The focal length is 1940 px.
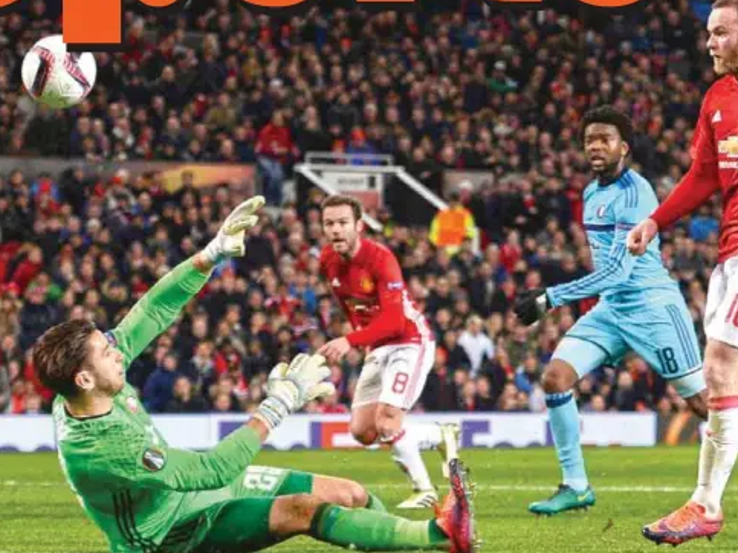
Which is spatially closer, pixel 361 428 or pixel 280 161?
pixel 361 428

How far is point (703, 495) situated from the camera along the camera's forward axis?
9.29m

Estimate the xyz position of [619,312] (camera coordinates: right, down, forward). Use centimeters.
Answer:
(166, 24, 1283)

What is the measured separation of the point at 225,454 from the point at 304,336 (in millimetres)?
16145

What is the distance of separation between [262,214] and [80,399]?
18.9 meters

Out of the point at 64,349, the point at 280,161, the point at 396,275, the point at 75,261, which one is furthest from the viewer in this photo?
the point at 280,161

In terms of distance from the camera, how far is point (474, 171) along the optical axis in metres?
30.9

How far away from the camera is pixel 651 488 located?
15401 mm

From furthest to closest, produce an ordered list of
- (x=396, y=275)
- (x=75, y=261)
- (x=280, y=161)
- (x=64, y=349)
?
(x=280, y=161) → (x=75, y=261) → (x=396, y=275) → (x=64, y=349)

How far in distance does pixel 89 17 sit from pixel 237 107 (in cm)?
559

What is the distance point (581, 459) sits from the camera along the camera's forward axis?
12.8m

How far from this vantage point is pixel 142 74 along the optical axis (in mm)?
28561

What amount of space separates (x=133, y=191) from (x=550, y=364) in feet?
47.1

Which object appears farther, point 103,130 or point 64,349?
point 103,130

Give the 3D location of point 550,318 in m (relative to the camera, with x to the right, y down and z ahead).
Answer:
(2.42, 0.56, 25.74)

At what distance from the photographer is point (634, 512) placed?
41.3 ft

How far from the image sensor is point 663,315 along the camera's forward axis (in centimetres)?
1276

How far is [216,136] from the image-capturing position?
28780 mm

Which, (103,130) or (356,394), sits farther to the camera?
(103,130)

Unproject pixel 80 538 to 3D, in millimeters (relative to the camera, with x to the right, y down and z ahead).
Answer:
(-1596, 1449, 10760)

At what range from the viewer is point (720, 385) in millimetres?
9534

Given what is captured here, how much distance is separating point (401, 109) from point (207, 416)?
9.47 m

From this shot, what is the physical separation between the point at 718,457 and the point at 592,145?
3511 mm
